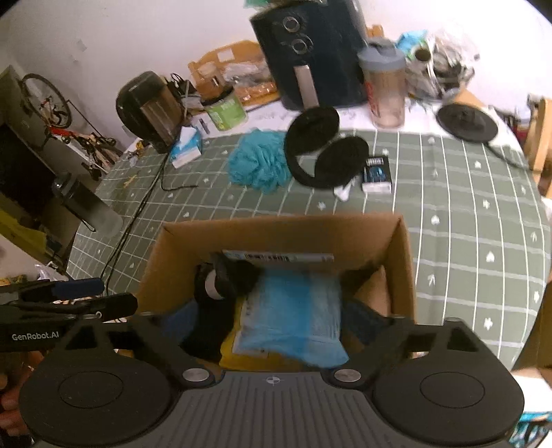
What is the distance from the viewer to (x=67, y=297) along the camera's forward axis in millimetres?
190

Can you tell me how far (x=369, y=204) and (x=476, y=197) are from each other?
195 millimetres

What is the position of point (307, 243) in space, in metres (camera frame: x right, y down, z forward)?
(0.034, 0.004, 0.246)

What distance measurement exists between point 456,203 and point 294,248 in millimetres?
293

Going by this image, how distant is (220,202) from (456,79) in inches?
23.11

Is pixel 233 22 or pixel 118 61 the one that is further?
pixel 118 61

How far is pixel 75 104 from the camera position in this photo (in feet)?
4.794

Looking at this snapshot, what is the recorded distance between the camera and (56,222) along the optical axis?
2.824 meters

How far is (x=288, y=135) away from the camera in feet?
1.276

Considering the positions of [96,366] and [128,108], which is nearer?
[96,366]

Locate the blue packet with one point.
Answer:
(293, 310)

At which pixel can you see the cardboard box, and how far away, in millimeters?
[276, 234], 247 millimeters

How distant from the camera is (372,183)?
38.9cm

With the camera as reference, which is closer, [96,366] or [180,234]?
[96,366]

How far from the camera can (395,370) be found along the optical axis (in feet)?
0.179

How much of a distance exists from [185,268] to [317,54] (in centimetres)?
48.5

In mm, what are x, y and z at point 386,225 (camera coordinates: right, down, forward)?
(94, -12, 200)

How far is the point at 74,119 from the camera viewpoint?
1421 millimetres

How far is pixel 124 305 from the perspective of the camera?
0.169 meters
